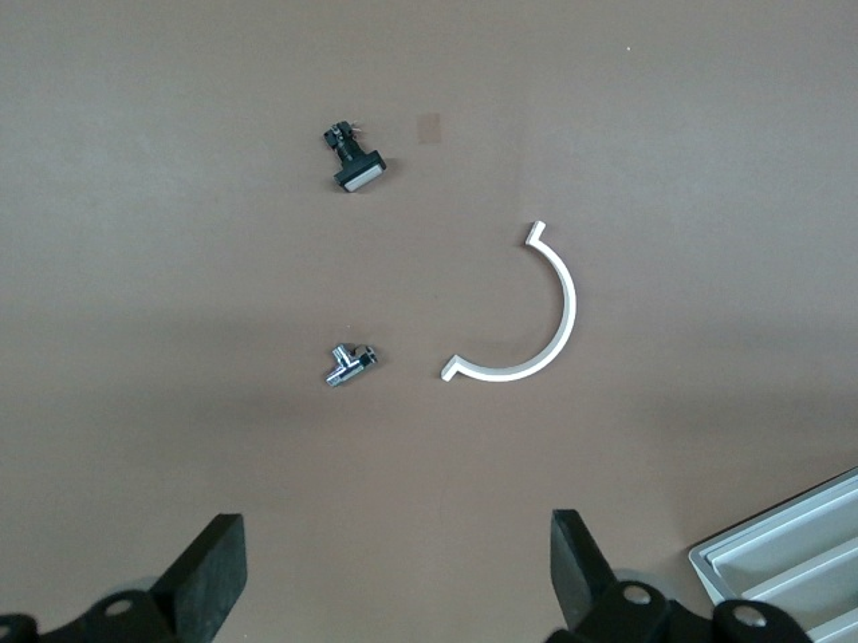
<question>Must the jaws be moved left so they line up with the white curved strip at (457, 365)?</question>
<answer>No</answer>
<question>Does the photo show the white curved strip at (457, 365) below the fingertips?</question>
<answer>No</answer>
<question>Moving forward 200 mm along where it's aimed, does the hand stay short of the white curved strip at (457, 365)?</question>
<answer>Yes</answer>
